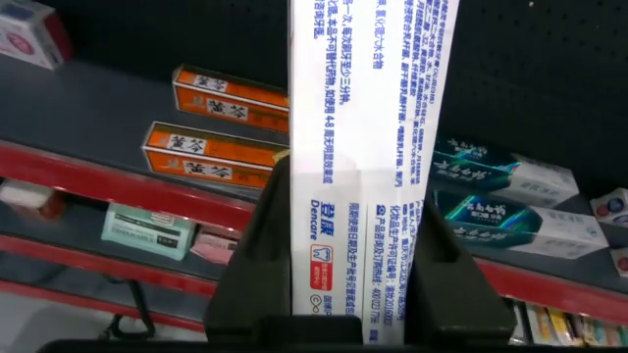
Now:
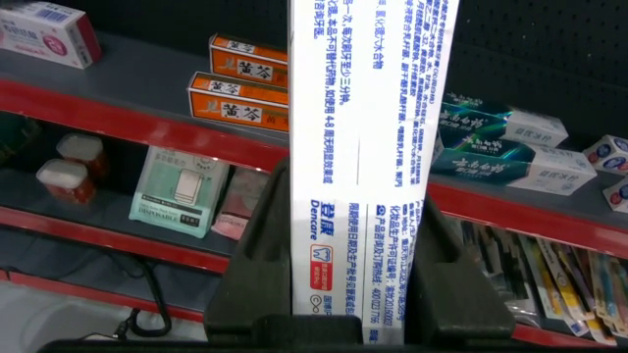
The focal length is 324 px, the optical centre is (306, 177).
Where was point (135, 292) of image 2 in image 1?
[117, 298]
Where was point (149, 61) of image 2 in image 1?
[106, 93]
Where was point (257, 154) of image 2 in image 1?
[228, 215]
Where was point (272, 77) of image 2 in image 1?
[247, 117]
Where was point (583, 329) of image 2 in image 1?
out of view
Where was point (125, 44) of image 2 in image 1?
[77, 70]
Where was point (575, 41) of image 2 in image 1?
[593, 72]
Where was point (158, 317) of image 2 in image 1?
[141, 322]
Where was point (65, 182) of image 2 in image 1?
[29, 201]
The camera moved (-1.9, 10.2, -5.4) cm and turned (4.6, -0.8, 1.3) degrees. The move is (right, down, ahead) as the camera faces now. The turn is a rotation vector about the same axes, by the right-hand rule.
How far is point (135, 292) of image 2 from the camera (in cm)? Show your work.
Match in image 1: (117, 298)
Lens distortion: small
With the camera's turn undone = (117, 298) rotated by (-4.6, 0.8, -1.3) degrees = (120, 332)
Shift in y = 332 - 292 = 40 px
Pixels from centre = 332 - 177 = 155 px
Depth = (focal length · move down - pixels from centre · move ahead) / shift = (324 · 10.2 - 155 · (-5.4)) / 40 = (3304.8 - (-837)) / 40 = 4141.8 / 40 = 103.5 cm
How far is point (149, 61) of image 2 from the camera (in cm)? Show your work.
Match in image 1: (106, 93)
Lens distortion: small
With the camera's turn undone = (106, 93) rotated by (-4.6, 0.8, -1.3) degrees = (114, 125)
Shift in y = 125 - 61 = 64 px
Pixels from centre = 125 - 177 = -52 px
Depth = (focal length · move down - pixels from centre · move ahead) / shift = (324 · 10.2 - (-52) · (-5.4)) / 64 = (3304.8 - 280.8) / 64 = 3024 / 64 = 47.2 cm
